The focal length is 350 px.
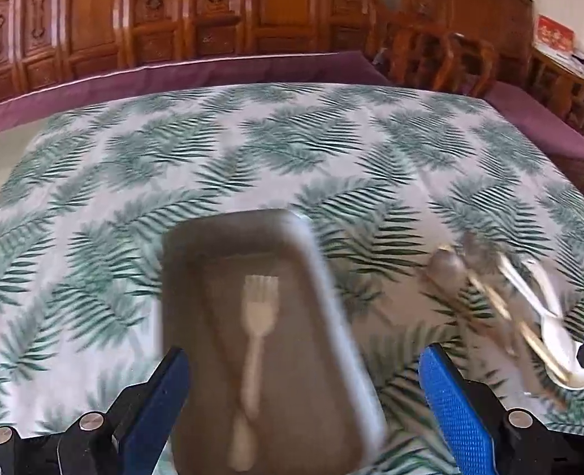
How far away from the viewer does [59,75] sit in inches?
39.75

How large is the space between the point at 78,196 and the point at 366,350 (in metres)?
0.375

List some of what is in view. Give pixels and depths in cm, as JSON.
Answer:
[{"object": "tray", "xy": [340, 325], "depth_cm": 22.3}, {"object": "fork", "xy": [258, 359], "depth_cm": 25.0}]

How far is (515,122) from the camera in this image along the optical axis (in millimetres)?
847

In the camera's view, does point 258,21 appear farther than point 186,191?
Yes

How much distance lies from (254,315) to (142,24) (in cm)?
120.9

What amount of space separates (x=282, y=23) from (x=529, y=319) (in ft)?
3.937

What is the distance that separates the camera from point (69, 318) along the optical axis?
0.858 ft

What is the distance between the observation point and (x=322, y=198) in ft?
1.278

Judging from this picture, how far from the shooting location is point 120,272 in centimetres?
30.2

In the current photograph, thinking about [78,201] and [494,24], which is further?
[494,24]

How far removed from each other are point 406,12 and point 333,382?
4.545ft

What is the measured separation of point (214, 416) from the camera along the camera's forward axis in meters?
0.216

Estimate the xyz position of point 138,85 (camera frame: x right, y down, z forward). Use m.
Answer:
(-0.470, -0.468, 0.917)

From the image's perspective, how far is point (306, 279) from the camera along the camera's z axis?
29.7 cm

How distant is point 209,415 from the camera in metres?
0.216

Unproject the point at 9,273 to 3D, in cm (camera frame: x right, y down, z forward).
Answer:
(-31.2, 3.4, 28.8)

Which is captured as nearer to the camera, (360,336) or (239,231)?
(360,336)
